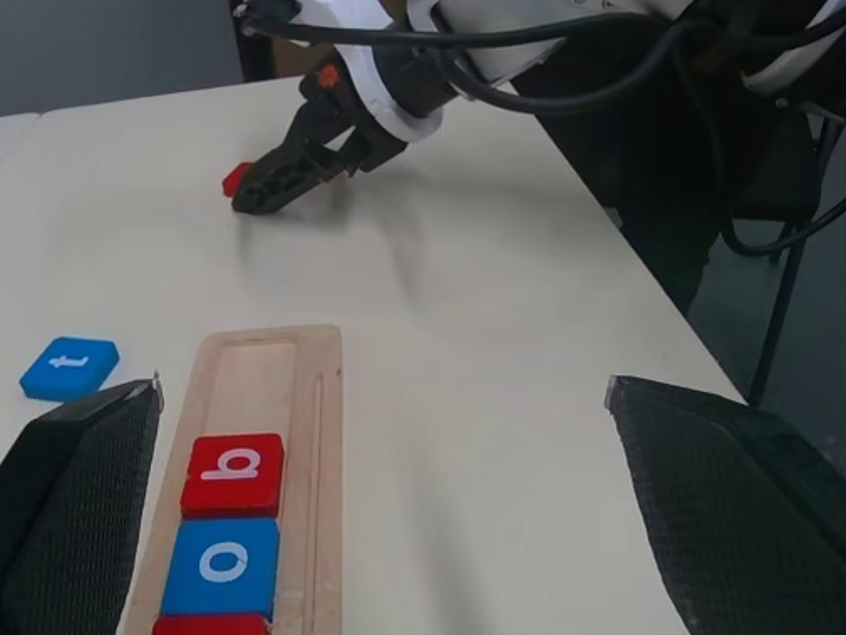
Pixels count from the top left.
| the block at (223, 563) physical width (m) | 0.03 |
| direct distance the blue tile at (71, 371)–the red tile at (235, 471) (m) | 0.11 |
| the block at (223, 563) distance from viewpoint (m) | 0.21 |
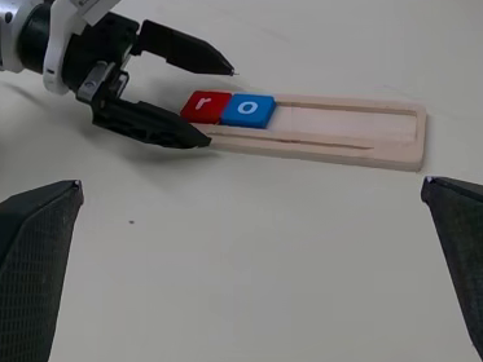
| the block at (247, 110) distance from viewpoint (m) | 0.36 |
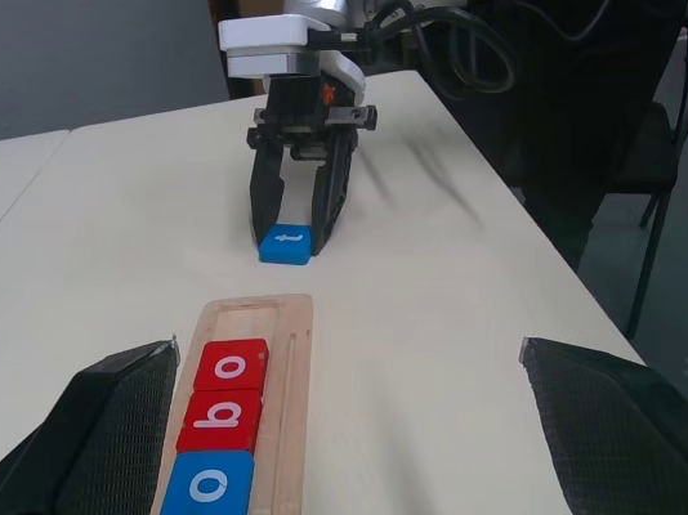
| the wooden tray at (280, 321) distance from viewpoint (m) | 0.29 |
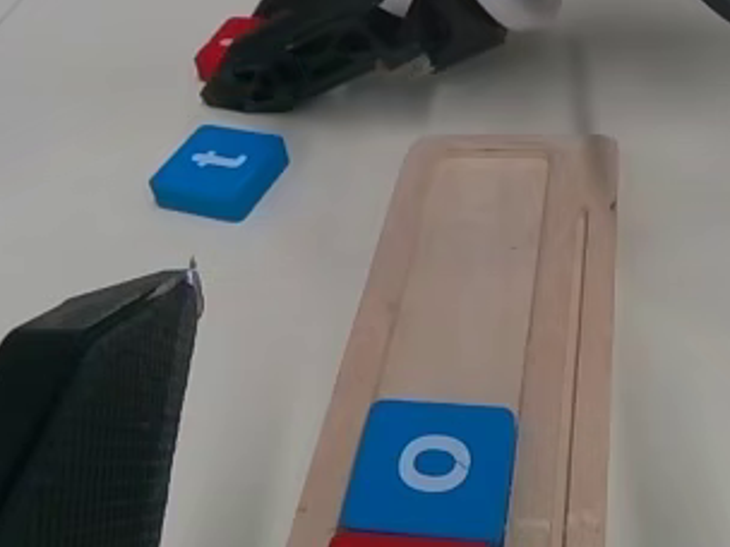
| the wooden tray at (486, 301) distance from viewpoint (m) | 0.25 |
